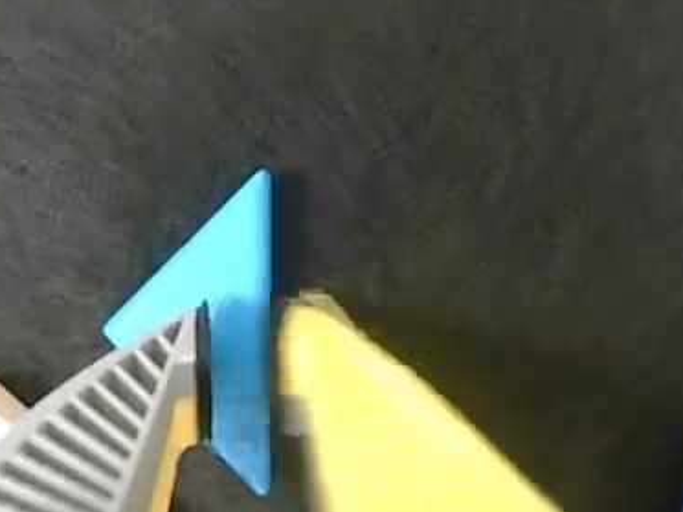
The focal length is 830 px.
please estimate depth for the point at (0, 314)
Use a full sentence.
The distance between the lens and the point at (0, 314) is 12.8 cm.
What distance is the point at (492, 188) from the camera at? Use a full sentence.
Looking through the camera, the point at (492, 188) is about 13.0 cm away.
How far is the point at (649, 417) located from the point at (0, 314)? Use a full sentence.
The Euclidean distance from the point at (649, 417) to the point at (0, 314) measures 10.0 cm.
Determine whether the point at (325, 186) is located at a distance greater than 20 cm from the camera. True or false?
False
